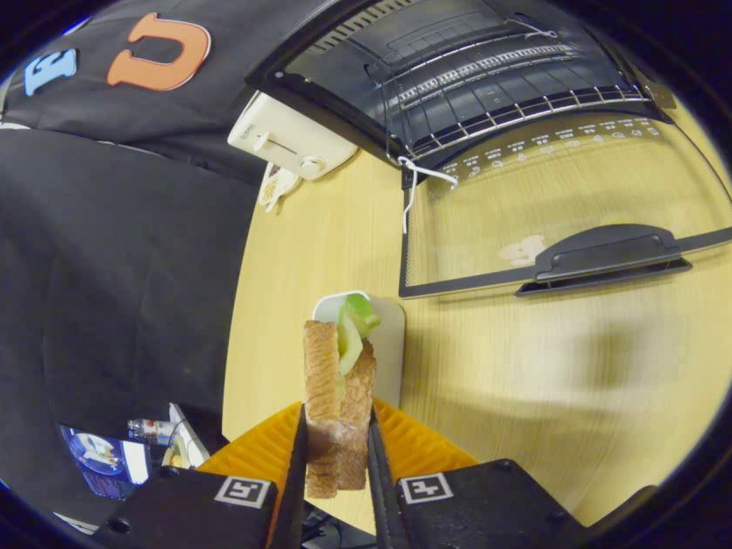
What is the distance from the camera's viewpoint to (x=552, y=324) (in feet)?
0.513

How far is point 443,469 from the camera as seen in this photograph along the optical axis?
6.8 centimetres

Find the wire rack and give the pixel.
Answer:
[522,112]

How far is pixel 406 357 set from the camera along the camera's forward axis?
0.217 m

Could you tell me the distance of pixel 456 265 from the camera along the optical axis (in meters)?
0.220

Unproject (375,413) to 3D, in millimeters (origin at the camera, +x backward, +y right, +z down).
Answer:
(-112, 6, 71)

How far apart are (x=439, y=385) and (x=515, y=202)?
17.3 centimetres

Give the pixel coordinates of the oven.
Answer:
(459, 67)

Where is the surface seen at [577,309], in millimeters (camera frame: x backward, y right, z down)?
(-147, 143, 23)

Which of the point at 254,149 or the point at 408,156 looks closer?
the point at 408,156

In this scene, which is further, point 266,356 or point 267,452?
point 266,356

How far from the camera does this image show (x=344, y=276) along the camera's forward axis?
302mm

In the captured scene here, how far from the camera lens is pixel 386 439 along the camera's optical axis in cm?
9.2

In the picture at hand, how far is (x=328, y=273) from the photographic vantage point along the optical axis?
1.058ft

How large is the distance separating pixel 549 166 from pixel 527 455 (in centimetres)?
24.7

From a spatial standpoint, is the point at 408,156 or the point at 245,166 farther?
the point at 245,166

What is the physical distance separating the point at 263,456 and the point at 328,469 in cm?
3.5

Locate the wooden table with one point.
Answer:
(582, 383)

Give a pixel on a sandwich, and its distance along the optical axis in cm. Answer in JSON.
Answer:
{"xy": [338, 401], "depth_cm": 10.7}

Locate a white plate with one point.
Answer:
[387,340]

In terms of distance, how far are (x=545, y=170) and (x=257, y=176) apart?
0.804 meters

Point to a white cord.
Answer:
(408, 206)

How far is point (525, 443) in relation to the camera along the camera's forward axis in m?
0.129
